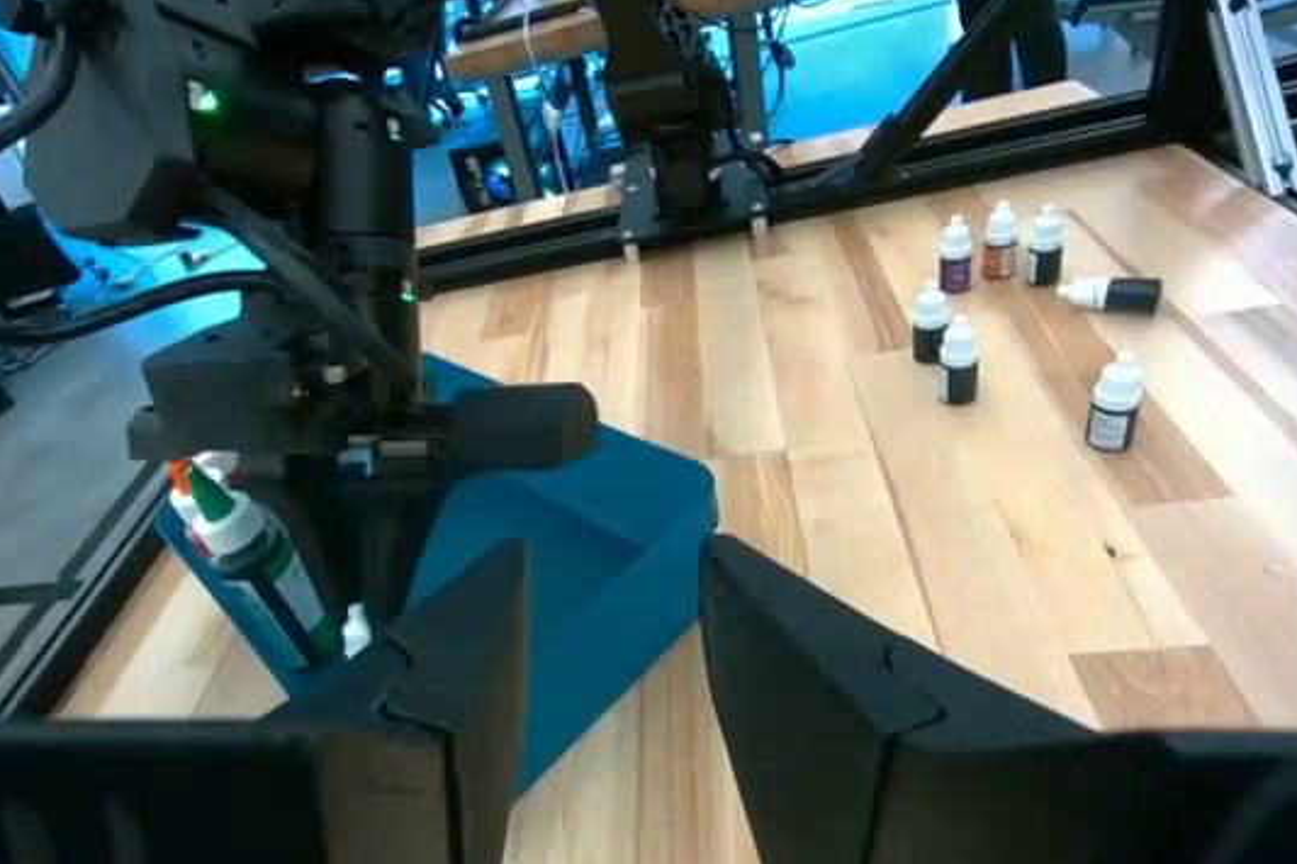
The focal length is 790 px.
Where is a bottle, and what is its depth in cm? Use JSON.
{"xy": [1118, 390], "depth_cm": 35.0}
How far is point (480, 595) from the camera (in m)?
0.09
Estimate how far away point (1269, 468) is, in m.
0.34
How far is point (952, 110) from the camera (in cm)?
71.6
